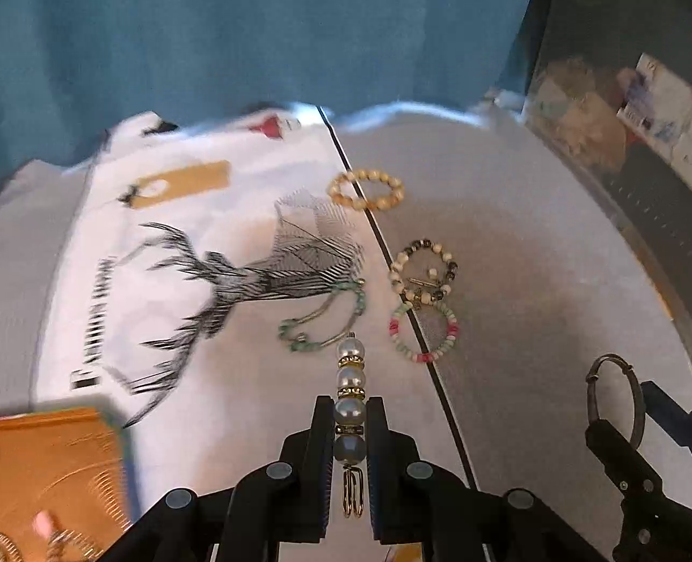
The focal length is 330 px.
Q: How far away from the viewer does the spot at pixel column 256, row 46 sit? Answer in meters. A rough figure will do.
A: Depth: 0.31 meters.
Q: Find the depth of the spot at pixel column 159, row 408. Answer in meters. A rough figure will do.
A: About 0.18 meters.
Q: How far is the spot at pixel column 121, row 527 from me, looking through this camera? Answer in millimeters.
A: Estimated at 128 millimeters.
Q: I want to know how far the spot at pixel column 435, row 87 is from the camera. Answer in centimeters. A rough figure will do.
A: About 42 centimeters.
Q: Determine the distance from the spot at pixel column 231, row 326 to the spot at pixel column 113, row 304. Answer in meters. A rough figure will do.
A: approx 0.11 meters
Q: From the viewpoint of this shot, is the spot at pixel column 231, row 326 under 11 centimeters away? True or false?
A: False
